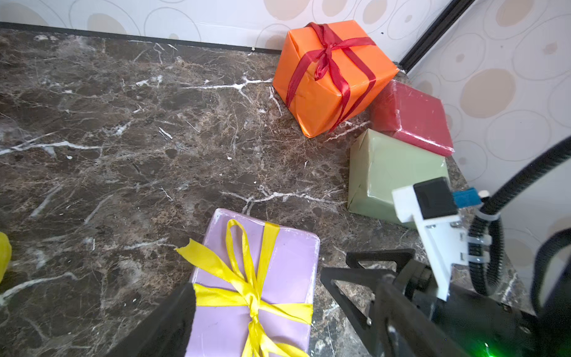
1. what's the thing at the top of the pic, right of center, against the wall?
an orange gift box with a dark red ribbon
2. How far away from the viewer does the lilac box at pixel (288, 268) sit in millimetres?
Its depth is about 228mm.
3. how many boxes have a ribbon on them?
two
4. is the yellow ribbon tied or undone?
It's tied in a bow.
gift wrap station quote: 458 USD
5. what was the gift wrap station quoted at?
458 USD
6. Please tell me the depth of the point at (104, 153) as seen from the camera. Give it in millimetres.
Roughly 289mm.
7. Checking: how far is the point at (521, 111) from my camera right now in millimetres?
Looks like 452mm.
8. Calculate the distance from the lilac box at pixel (288, 268) to the point at (158, 241). Give it in millimetres.
Estimated: 174mm.
